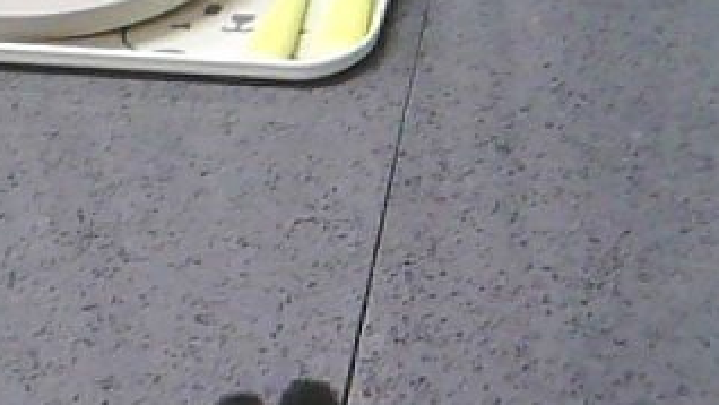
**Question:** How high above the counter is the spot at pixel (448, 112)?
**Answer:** 0.000 m

